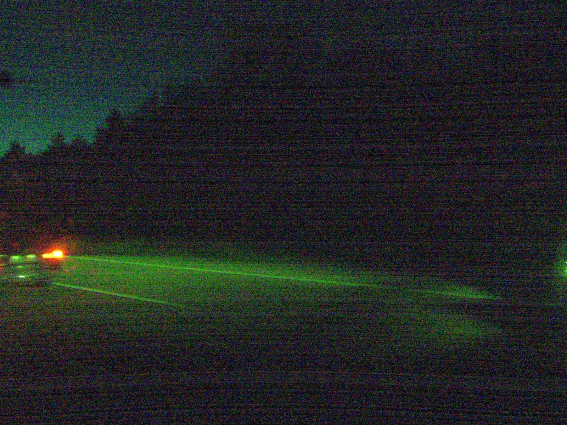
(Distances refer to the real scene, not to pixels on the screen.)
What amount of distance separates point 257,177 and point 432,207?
11.9 m

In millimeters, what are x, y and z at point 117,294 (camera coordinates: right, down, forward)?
(-3512, 1664, 7154)

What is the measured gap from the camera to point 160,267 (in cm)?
1155

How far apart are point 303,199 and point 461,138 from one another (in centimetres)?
1056

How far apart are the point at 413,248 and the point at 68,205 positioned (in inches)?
1294

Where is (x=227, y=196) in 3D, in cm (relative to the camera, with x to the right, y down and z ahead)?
(-372, -100, 2280)

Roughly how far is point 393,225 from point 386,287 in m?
7.37

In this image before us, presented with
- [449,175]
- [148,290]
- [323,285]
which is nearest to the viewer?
[148,290]

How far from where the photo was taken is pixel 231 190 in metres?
23.7

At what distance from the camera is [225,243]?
58.3 feet

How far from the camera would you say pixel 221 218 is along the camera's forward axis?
20.4 m

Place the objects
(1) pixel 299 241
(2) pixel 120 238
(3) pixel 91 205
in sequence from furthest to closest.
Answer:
(3) pixel 91 205, (2) pixel 120 238, (1) pixel 299 241

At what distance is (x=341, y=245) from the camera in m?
13.8

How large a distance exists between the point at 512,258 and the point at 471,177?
267 inches

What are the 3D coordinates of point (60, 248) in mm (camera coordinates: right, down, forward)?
(-4143, 641, 6274)

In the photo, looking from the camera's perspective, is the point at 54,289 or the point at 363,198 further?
the point at 363,198

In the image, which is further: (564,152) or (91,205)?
(91,205)

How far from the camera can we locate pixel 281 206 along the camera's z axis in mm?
19067

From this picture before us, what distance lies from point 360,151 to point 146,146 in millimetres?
30699

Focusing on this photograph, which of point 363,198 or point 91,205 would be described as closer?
point 363,198

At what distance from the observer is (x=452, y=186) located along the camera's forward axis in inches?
633

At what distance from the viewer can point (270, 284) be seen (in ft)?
27.7

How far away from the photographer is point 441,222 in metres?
14.3
